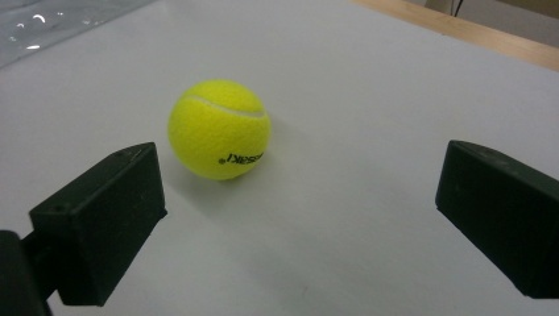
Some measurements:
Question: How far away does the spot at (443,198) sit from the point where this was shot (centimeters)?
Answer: About 8.8 centimeters.

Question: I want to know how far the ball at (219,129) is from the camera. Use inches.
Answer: About 6.5 inches.

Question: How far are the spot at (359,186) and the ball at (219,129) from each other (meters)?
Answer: About 0.110 meters.

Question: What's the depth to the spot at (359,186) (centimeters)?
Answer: About 21.1 centimeters.

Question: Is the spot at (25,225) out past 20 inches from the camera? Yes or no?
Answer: No.

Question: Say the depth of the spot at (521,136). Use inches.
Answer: About 9.6 inches.

